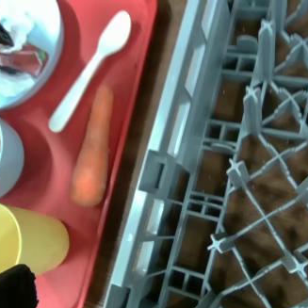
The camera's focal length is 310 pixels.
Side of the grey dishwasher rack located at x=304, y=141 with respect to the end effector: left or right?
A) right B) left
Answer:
A
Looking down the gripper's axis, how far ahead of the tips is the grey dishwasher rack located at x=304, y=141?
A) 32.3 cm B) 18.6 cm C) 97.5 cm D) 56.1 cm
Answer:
B
